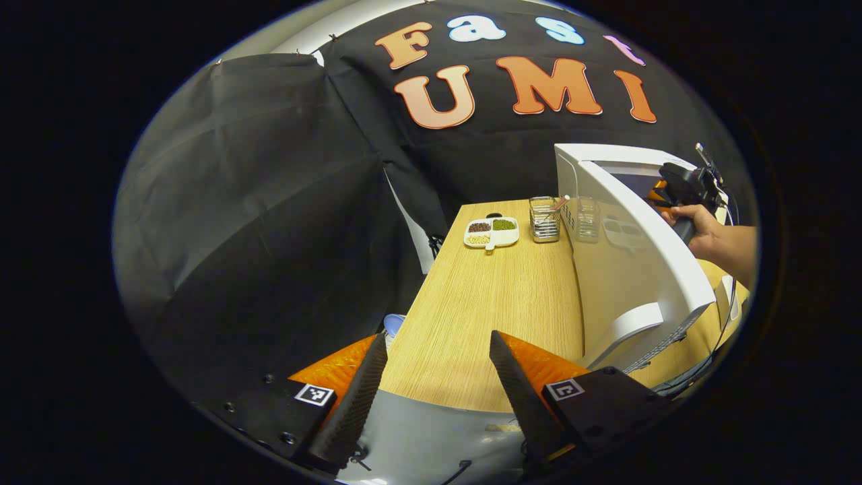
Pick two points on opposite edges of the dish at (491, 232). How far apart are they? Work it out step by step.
Physical span ≈ 18.0 cm
Edge pixels: (462, 239), (519, 228)
Span in the image = sqrt((519 - 462)^2 + (239 - 228)^2) = 58 px
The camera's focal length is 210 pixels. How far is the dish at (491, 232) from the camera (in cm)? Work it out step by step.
Depth = focal length * physical span / span in the image = 210 * 18.0 / 58 = 65.2 cm
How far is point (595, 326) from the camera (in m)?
0.224
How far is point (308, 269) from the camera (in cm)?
58.2
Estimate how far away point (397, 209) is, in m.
1.049
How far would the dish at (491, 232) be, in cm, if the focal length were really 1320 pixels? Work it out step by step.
Depth = focal length * physical span / span in the image = 1320 * 18.0 / 58 = 409.7 cm
